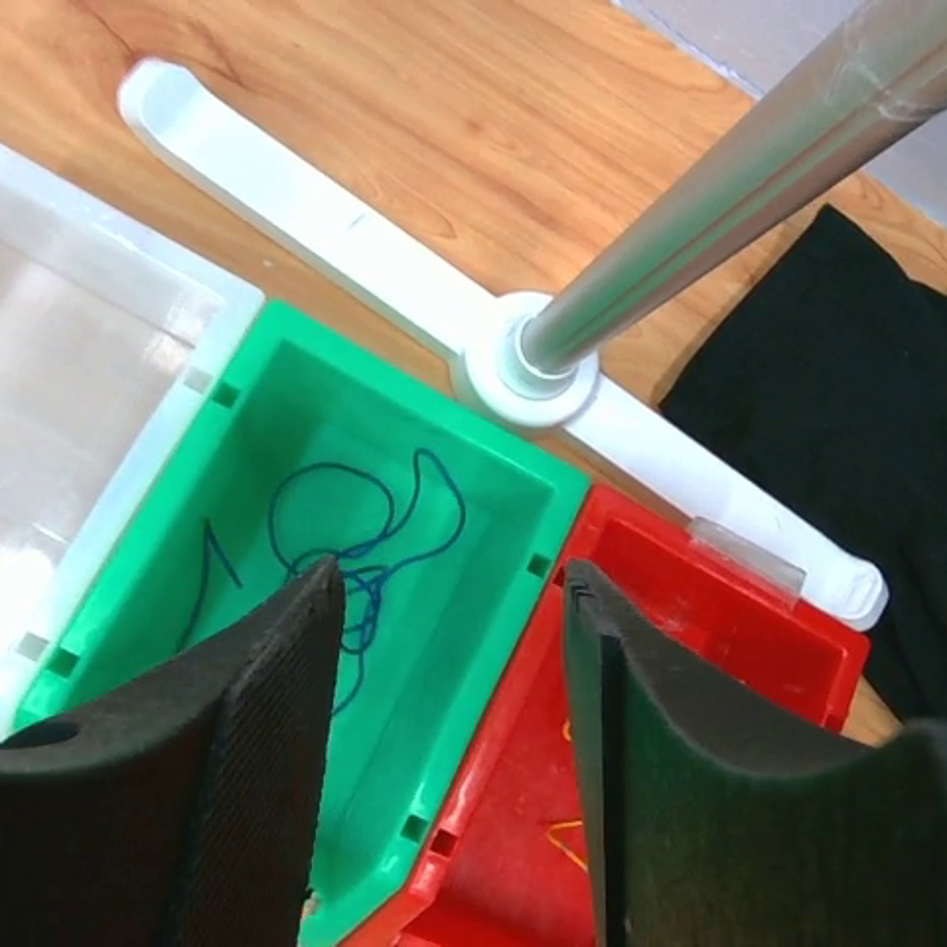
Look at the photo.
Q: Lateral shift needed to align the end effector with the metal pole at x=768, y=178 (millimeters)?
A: 63 right
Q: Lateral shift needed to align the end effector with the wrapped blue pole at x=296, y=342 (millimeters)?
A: wrapped blue pole not found
